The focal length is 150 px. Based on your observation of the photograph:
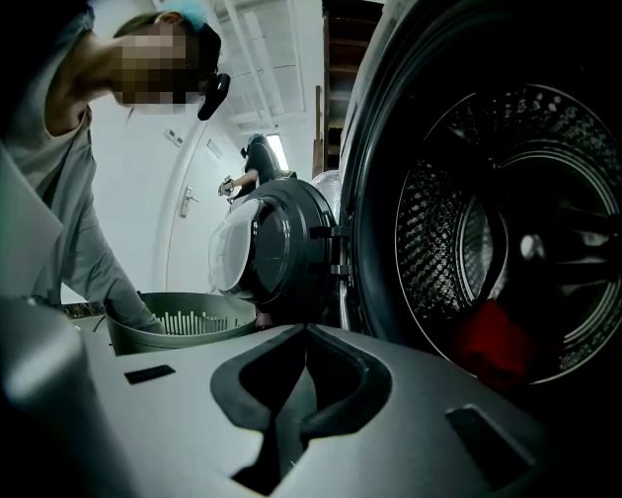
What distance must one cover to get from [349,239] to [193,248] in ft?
5.579

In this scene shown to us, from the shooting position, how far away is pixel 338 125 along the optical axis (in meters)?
1.204

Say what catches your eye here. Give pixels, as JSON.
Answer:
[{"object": "drum", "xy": [510, 222]}, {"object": "red garment", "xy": [496, 343]}]

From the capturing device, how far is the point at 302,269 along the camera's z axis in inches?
12.82

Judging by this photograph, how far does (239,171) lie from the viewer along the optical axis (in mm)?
2071

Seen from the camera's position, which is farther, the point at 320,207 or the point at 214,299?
the point at 214,299

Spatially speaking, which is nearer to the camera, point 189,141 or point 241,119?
point 189,141

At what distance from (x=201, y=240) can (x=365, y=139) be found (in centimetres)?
184.6

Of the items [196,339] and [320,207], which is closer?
[196,339]

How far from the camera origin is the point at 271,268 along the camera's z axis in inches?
13.28

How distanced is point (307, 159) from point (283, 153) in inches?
17.60

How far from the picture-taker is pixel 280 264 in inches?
13.37

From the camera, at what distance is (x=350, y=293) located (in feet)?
0.925

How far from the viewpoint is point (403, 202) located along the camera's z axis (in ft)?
0.872

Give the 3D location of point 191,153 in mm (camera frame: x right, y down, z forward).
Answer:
(-1232, -987, 1130)

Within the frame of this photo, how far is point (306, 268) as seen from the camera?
323mm

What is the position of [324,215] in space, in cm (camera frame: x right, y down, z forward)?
(3.0, -7.4, 32.7)

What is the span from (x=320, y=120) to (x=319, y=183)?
4.192 feet
